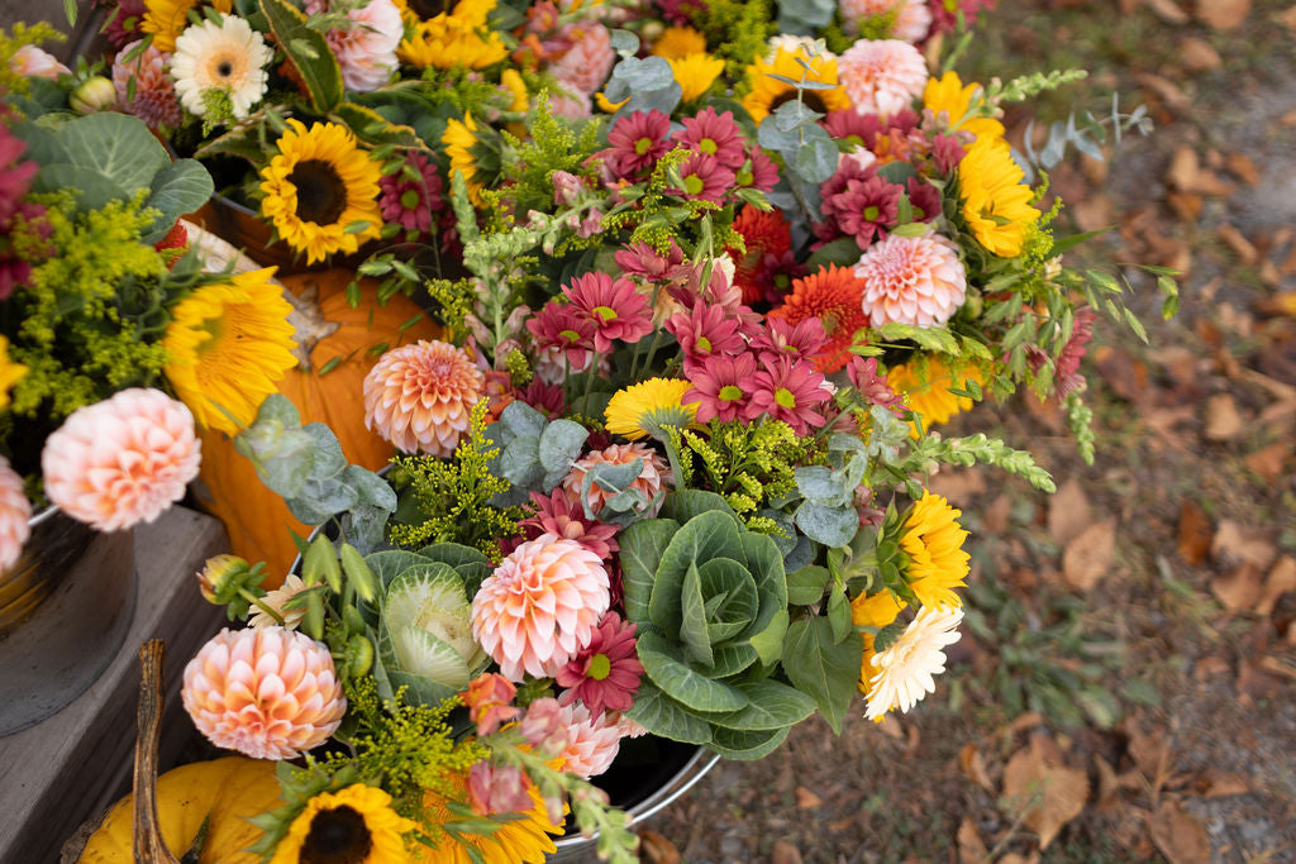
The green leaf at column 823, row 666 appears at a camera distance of 27.8 in.
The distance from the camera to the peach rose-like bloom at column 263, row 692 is 22.6 in.
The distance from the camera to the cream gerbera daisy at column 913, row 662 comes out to 27.4 in.
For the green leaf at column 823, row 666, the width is 2.0 in.
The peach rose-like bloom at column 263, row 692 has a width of 3.3 in.
